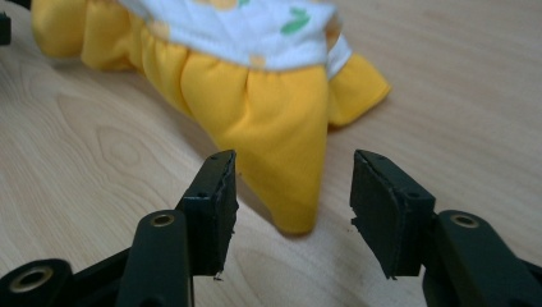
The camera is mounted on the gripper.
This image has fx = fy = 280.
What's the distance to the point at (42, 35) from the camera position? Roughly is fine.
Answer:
19 centimeters
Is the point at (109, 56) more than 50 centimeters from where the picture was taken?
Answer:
no
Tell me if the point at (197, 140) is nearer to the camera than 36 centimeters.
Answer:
yes
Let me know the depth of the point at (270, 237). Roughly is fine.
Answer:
13 centimeters
